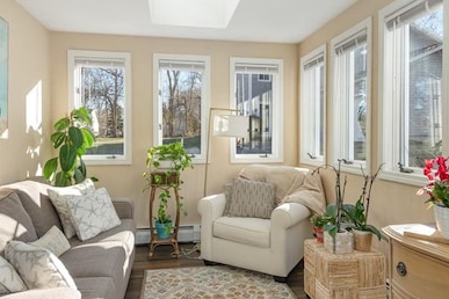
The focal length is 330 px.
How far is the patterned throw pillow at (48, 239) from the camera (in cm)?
231.9
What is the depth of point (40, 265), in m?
1.482
